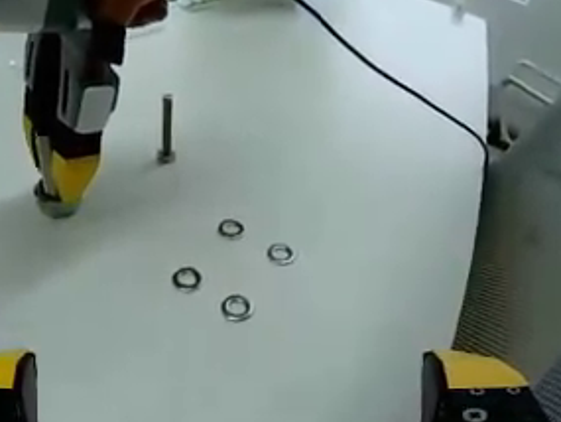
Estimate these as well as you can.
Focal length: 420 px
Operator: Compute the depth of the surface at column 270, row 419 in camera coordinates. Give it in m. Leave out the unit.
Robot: 0.193
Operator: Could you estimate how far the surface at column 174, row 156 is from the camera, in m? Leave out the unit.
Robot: 0.357
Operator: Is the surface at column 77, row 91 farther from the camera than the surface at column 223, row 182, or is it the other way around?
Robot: surface at column 223, row 182
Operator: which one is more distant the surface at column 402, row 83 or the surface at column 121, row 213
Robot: surface at column 402, row 83
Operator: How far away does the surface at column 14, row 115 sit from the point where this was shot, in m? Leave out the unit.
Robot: 0.367
